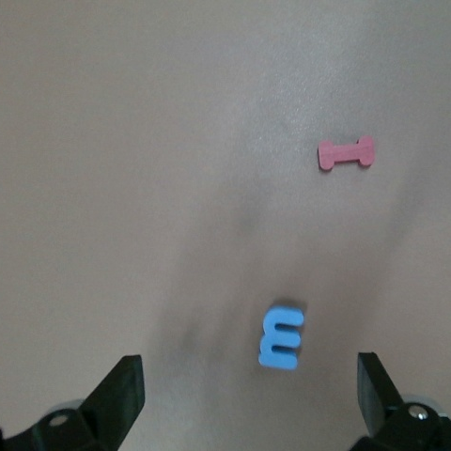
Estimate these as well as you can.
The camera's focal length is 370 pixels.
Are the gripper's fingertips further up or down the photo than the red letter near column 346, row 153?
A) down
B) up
A
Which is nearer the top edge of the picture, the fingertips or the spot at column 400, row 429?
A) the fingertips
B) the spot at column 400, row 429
A
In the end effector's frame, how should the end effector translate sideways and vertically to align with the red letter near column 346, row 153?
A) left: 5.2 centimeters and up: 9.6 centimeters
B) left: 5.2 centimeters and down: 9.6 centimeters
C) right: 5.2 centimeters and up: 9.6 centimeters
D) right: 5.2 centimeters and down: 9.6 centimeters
C
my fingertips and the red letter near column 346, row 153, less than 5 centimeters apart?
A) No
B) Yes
A
